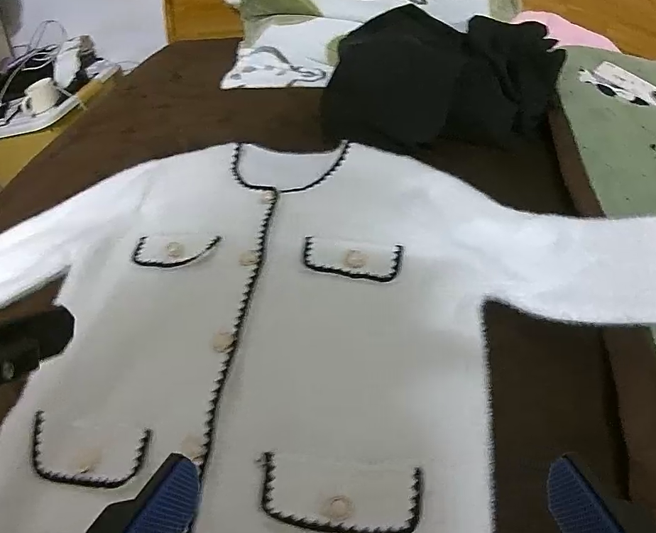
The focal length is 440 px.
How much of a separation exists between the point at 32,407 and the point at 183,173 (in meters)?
0.372

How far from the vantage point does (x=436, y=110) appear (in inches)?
23.38

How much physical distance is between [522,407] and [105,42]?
1623 millimetres

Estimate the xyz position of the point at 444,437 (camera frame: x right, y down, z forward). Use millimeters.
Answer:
(98, 143, 340)

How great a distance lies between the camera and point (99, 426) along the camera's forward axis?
34.8 cm

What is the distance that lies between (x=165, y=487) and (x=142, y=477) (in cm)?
28.6

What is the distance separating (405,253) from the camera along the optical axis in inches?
19.10

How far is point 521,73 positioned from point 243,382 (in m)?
0.596

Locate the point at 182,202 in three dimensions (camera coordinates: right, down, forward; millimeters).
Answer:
(-193, -89, 560)

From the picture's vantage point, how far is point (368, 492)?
31.0 centimetres

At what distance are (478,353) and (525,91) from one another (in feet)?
1.463

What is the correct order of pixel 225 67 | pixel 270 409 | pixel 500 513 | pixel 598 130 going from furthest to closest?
1. pixel 225 67
2. pixel 598 130
3. pixel 270 409
4. pixel 500 513

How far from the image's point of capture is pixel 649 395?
295 mm

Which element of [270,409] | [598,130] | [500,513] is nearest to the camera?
[500,513]

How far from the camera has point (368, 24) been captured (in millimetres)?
797

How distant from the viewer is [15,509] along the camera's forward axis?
11.14 inches

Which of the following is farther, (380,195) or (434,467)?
(380,195)

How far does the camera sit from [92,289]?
0.458 metres

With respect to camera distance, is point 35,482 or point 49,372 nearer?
point 35,482

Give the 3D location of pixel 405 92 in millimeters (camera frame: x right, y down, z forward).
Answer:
(107, -258, 600)

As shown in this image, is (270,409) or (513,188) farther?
(513,188)

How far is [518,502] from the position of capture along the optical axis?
0.972ft

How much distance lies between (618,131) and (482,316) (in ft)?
1.158
